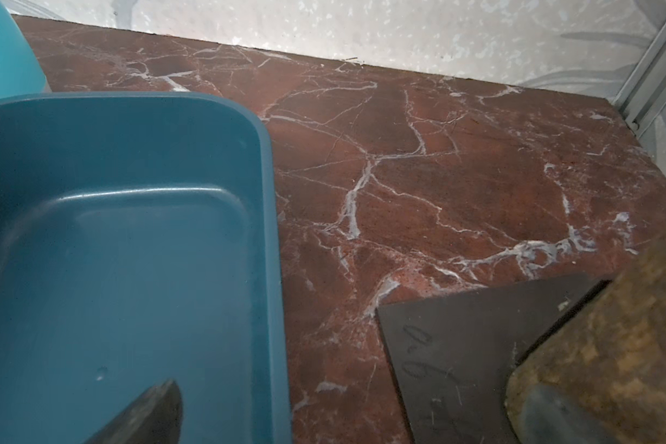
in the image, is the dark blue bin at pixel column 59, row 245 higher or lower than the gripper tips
higher
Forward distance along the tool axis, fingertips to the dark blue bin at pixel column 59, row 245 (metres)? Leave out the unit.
0.108
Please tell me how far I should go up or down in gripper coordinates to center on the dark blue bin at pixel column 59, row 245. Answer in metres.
down 0.029
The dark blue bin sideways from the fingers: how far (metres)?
left 0.165
